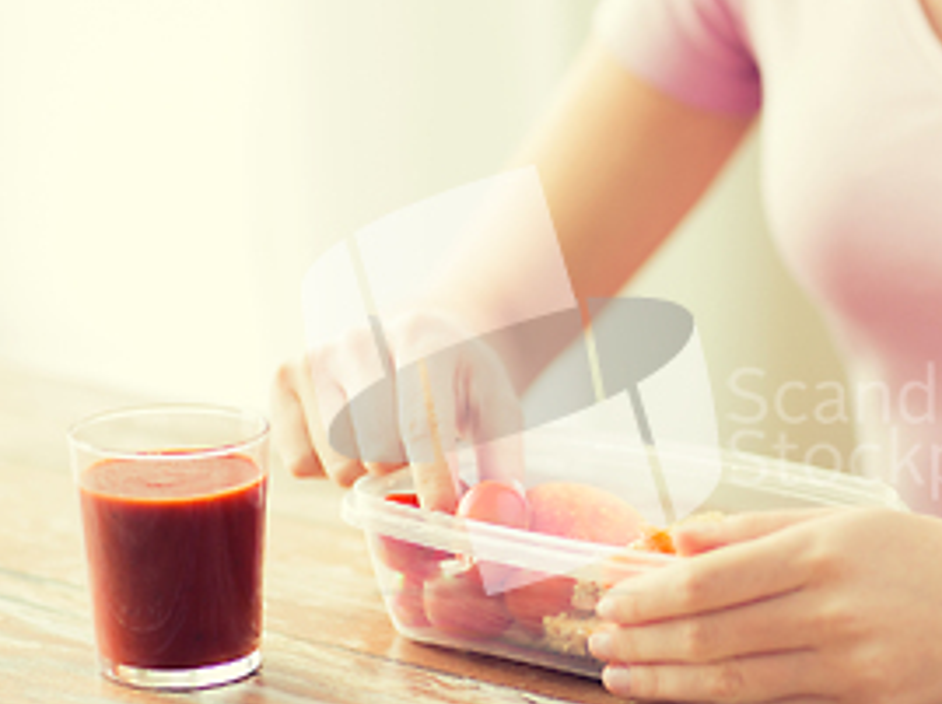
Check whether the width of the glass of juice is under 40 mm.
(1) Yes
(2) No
(2) No
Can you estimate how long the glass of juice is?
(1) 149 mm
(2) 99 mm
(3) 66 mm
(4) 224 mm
(2) 99 mm
